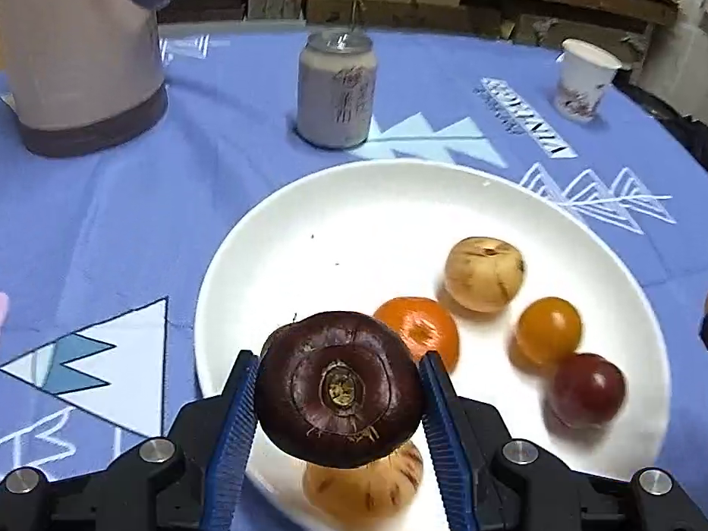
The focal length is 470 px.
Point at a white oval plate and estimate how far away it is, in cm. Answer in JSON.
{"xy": [353, 237], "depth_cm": 29.7}
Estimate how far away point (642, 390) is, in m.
0.209
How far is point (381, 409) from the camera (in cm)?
10.4
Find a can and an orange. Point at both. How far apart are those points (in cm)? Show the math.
Can: at (336, 83), depth ≈ 34.8 cm
Orange: at (420, 322), depth ≈ 20.4 cm
Offset across the image ≈ 16.5 cm
Depth offset = 34.8 − 20.4 = 14.4 cm
Total distance = √(offset across the image² + depth offset²) = √(16.5² + 14.4²) = 21.9 cm
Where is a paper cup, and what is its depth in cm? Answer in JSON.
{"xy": [589, 69], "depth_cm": 44.5}
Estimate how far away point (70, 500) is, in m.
0.065
